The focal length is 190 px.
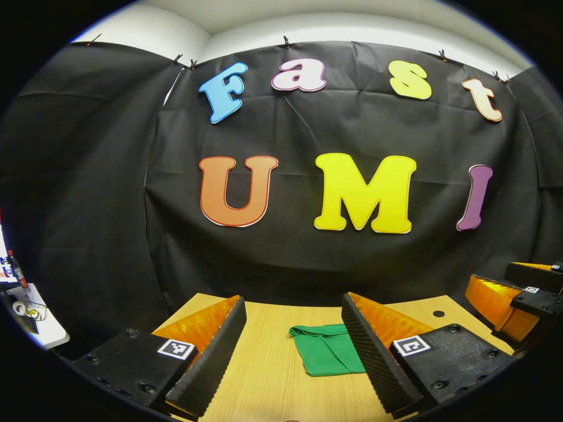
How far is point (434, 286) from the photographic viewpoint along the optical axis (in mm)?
517

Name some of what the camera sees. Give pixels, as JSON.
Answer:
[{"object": "wooden table", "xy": [268, 381]}]

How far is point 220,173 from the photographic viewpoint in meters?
0.61

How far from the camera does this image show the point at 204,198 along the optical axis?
62.2 cm

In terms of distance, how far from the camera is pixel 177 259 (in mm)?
647

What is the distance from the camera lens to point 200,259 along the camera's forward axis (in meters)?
0.64
